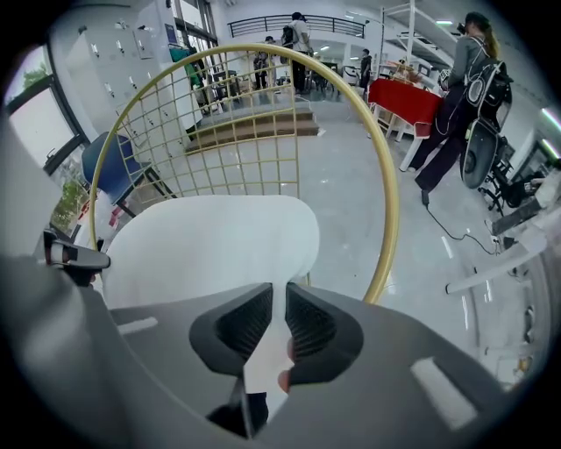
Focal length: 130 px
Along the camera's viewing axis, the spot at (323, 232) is 71.9cm out.
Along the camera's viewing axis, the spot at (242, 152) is 132.4cm out.
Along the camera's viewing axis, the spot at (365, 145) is 126.0cm out.
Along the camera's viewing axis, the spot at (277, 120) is 153.5cm out.
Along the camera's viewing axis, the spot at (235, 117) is 158.6cm out.
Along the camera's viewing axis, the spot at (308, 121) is 148.1cm out.
